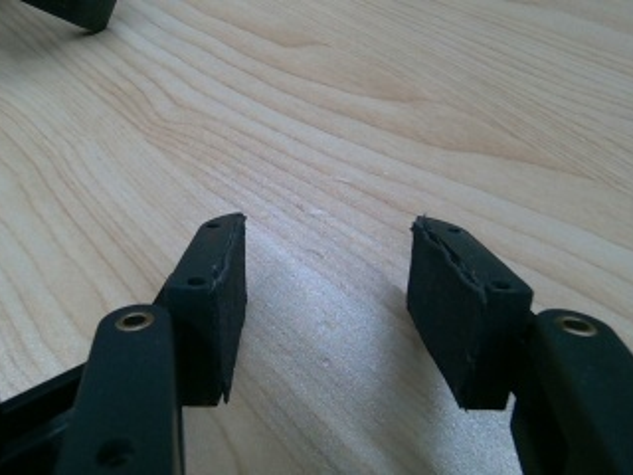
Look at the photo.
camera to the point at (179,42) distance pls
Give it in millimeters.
171 mm

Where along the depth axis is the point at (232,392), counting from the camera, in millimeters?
96 mm

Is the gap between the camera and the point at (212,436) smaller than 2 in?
No

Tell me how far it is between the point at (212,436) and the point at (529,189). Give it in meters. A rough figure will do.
0.11 m

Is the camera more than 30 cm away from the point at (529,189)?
No

